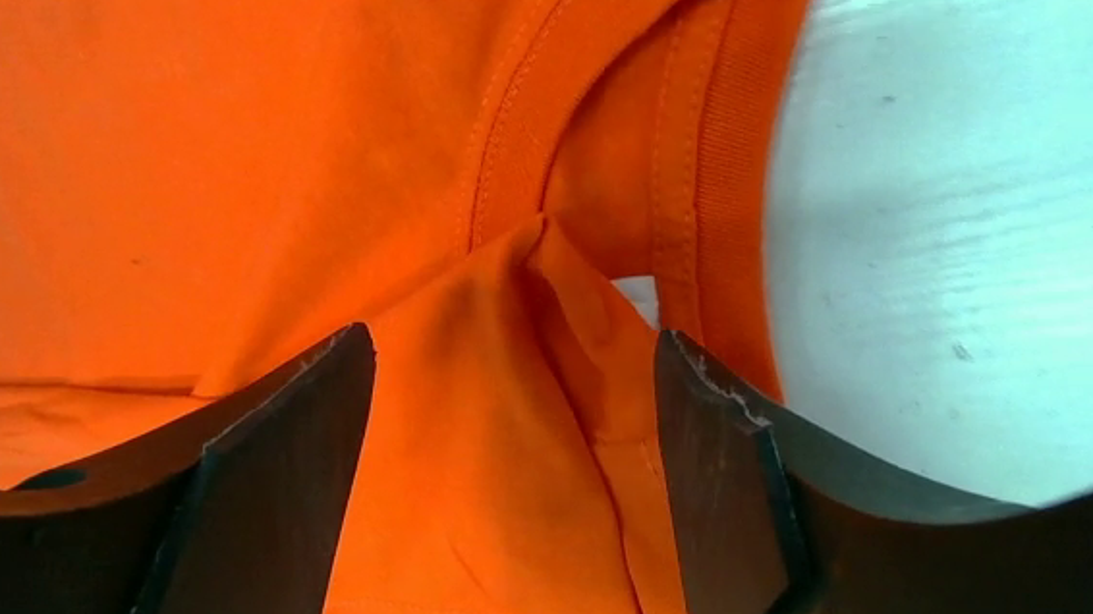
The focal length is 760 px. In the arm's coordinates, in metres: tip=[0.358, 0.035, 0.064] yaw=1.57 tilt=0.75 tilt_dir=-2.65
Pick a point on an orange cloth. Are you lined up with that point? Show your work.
Orange cloth: pixel (292, 64)
Going straight down, the gripper lands at: (576, 301)
Offset right in the image ≈ -0.087 m
Offset up in the image ≈ 0.055 m
Image right, in the arm's axes = (cos(yaw), sin(yaw)) = (cos(1.57), sin(1.57)) = (0.001, 1.000)
Image up, in the arm's axes = (-sin(yaw), cos(yaw)) = (-1.000, 0.001)
Move = offset right · image right + offset up · image up = -0.087 · (0.001, 1.000) + 0.055 · (-1.000, 0.001) = (-0.055, -0.087) m
New position = tip + move = (0.358, 0.035) + (-0.055, -0.087) = (0.303, -0.052) m
Length of the move = √((-0.055)² + (-0.087)²) = 0.103 m
Lined up (within 0.02 m)? 0.103 ≥ 0.02, so no
